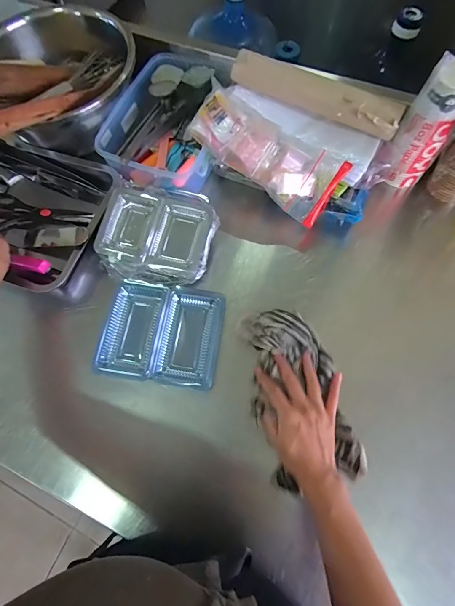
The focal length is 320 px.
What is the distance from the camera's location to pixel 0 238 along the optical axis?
18.68 inches

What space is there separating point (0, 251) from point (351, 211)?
0.549m

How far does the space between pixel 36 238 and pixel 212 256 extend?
31.2 centimetres

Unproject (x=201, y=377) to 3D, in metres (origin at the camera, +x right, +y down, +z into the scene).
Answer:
(-0.040, 0.113, 0.487)

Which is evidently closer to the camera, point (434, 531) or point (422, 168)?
point (434, 531)

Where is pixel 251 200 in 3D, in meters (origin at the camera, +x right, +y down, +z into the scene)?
(0.048, -0.204, 0.643)

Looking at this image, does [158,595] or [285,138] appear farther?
[285,138]

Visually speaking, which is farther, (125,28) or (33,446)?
(125,28)

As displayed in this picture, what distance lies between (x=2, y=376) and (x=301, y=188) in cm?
56.5

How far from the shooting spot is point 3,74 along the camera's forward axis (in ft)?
1.722

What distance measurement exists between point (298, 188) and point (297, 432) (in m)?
0.374

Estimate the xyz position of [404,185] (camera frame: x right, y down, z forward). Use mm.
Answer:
(322, -214, 585)

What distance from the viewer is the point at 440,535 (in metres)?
0.427

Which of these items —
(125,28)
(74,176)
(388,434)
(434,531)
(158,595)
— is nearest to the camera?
(158,595)

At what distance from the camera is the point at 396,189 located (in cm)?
60.2

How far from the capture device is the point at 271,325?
489 mm

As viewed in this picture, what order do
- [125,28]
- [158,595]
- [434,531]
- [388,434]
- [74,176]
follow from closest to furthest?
[158,595] → [434,531] → [388,434] → [125,28] → [74,176]

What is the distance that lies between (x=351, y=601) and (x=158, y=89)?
789 millimetres

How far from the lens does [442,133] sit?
483mm

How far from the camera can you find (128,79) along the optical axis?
0.592 metres

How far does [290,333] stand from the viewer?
47.9 centimetres

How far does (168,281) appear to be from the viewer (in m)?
0.535

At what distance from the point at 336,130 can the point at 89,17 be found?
526 mm
